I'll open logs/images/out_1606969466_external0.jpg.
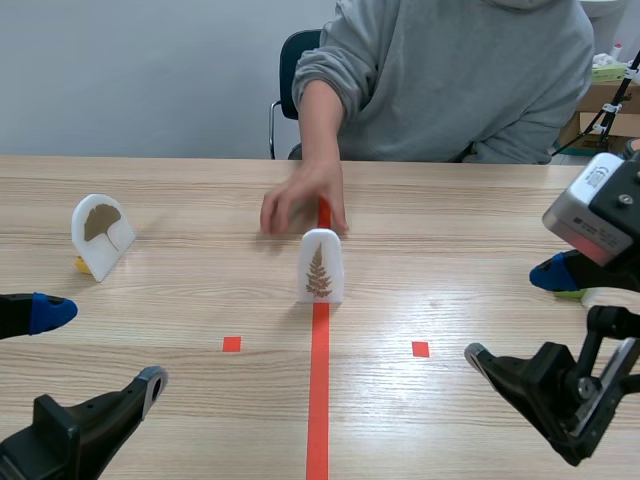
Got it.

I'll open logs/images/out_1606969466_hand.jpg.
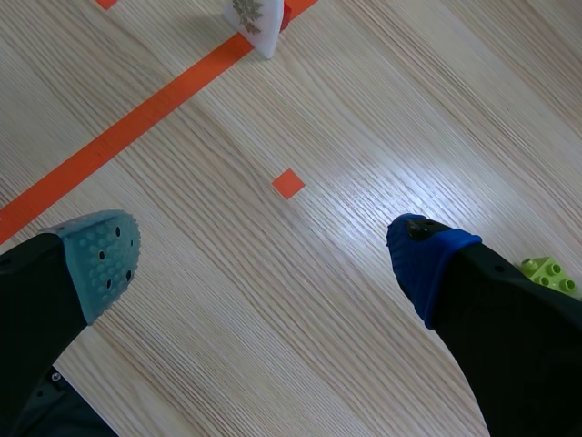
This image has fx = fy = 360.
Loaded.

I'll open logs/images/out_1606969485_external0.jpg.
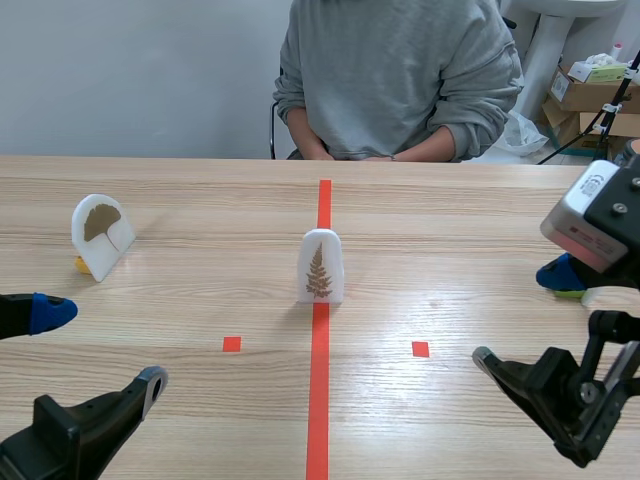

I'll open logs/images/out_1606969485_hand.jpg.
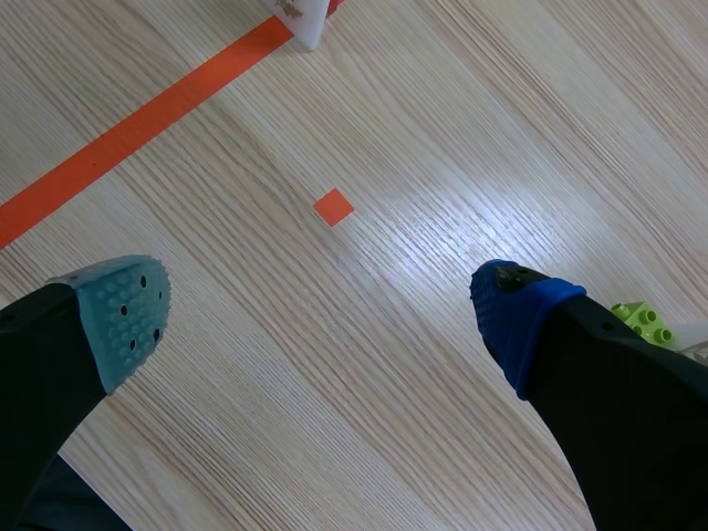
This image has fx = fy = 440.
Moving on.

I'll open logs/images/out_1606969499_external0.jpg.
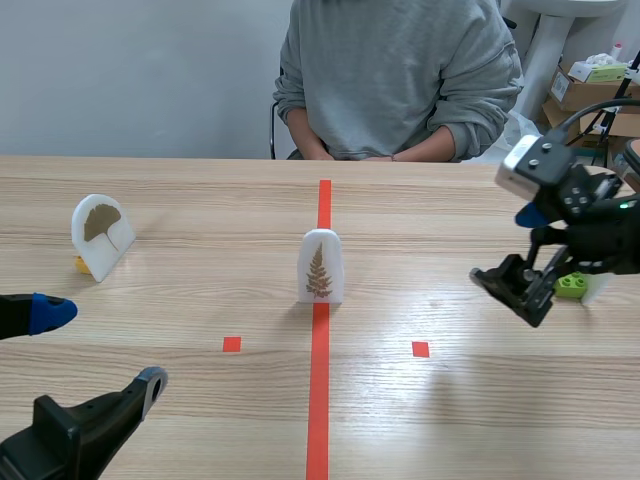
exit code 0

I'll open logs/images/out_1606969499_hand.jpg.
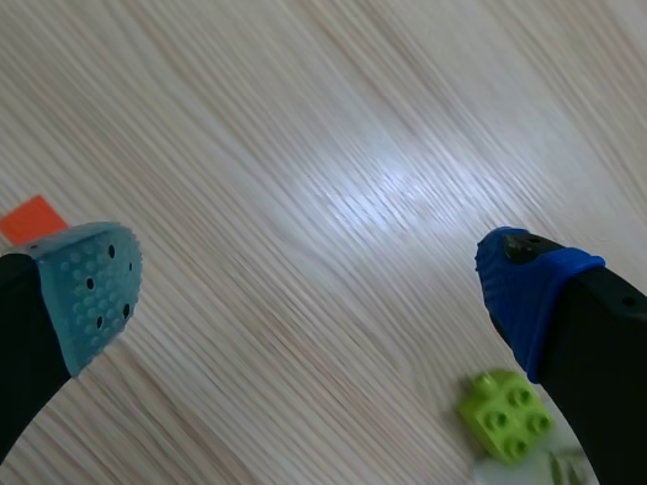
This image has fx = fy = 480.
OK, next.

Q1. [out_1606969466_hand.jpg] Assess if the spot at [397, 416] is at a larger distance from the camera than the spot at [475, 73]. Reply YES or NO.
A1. NO.

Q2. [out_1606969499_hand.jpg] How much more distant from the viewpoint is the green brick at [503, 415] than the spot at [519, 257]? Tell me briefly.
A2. 5 inches farther.

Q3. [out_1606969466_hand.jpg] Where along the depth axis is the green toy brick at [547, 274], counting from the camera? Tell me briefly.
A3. Roughly 11 inches.

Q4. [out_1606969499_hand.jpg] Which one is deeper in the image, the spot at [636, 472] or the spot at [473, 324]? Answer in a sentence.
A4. The spot at [473, 324] is more distant.

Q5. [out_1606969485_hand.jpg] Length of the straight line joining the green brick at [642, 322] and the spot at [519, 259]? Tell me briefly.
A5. Close to 4 inches.

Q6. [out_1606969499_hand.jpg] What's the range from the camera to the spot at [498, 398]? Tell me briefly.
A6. 9 inches or so.

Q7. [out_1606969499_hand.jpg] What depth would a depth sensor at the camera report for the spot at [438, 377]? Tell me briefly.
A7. Somewhere near 9 inches.

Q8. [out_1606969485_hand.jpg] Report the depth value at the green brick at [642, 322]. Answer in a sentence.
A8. The depth is 12 inches.

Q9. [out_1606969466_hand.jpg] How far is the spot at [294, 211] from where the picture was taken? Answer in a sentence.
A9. The depth is 11 inches.

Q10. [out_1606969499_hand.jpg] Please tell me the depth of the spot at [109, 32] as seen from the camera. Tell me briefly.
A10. Around 8 inches.

